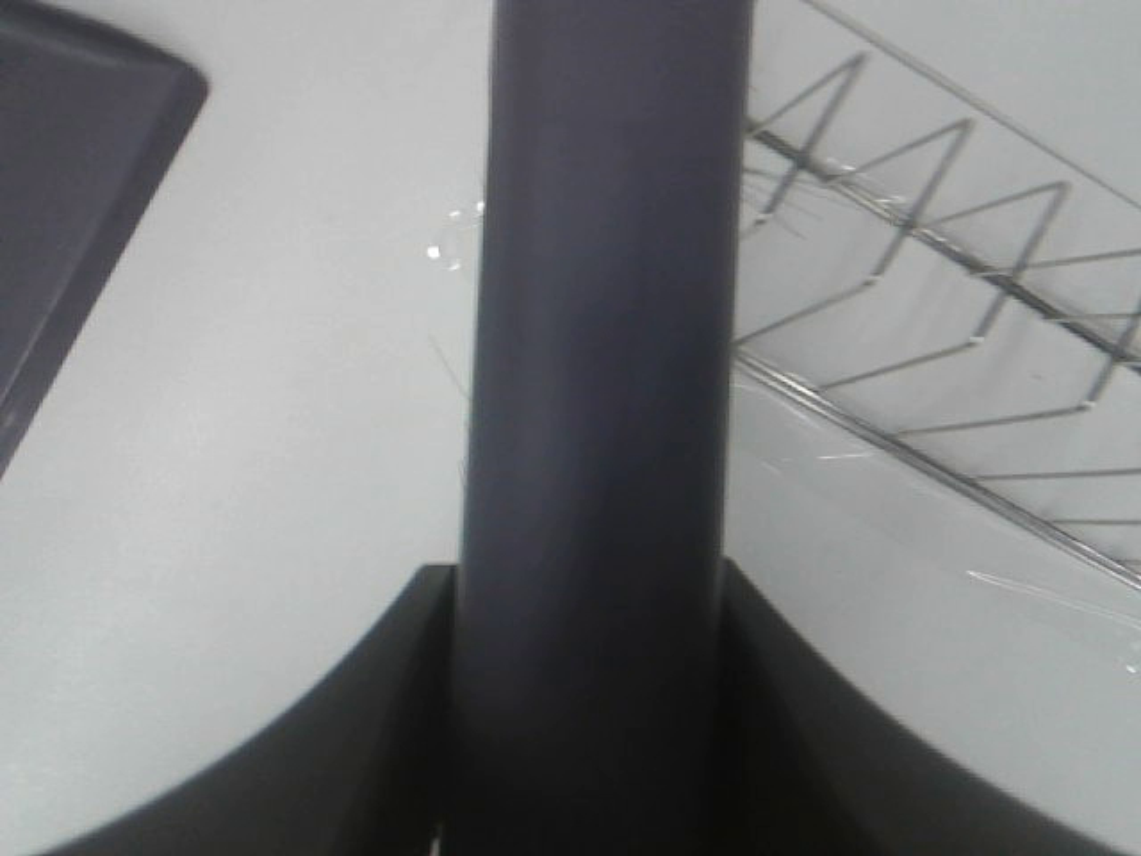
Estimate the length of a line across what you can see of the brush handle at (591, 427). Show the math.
Real size ≈ 2.7 cm
Edges: (472, 421), (726, 434)
Apparent size = sqrt((726 - 472)^2 + (434 - 421)^2) = 254 px
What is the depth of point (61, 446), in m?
0.296
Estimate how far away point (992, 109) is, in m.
0.352
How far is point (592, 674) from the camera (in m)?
0.084
